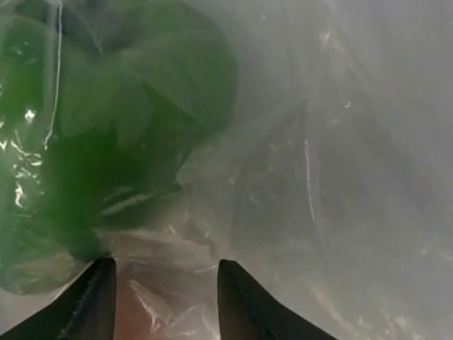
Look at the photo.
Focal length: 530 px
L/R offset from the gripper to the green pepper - Left by 23 millimeters.
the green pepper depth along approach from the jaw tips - 6 millimeters.
